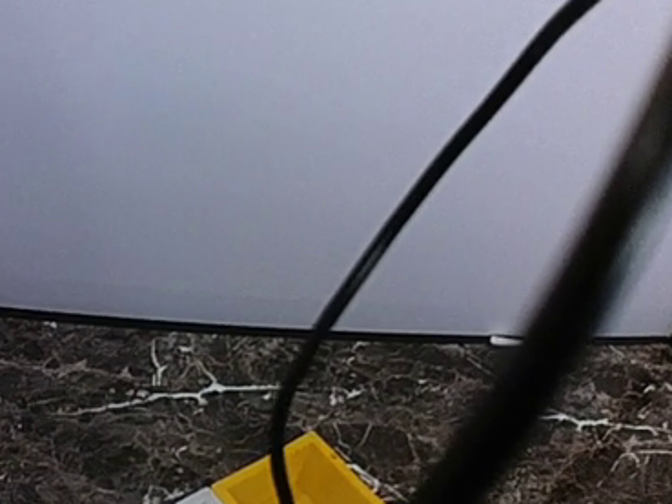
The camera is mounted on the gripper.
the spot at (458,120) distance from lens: 0.672m
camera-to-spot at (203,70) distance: 0.586m
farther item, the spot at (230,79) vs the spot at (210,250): the spot at (210,250)
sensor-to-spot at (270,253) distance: 0.740m
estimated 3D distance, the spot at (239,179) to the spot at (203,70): 0.133m
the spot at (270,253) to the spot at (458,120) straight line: 0.267m
